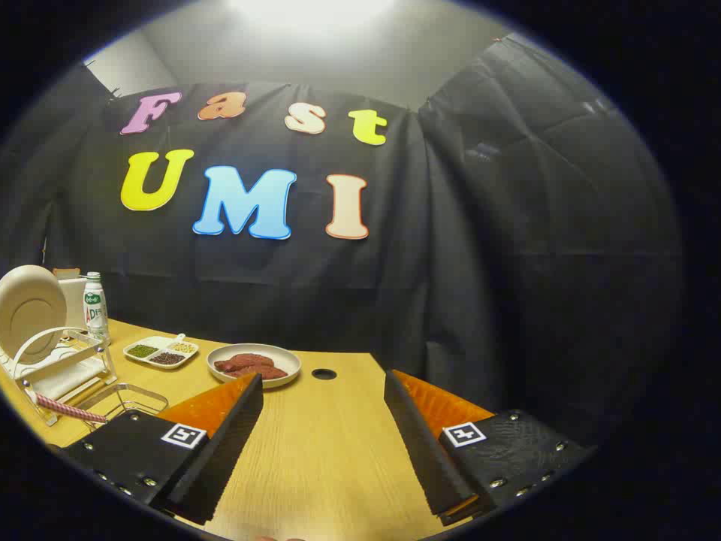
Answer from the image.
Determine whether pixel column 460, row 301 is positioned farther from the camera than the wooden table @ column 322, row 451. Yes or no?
Yes
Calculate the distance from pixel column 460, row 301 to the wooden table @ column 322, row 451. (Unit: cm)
69.5 centimetres
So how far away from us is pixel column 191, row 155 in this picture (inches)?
27.4 inches
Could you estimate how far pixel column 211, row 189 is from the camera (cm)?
72.1 centimetres
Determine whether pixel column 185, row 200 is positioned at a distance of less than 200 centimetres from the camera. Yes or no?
Yes
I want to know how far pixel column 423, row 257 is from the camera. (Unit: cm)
89.6 centimetres
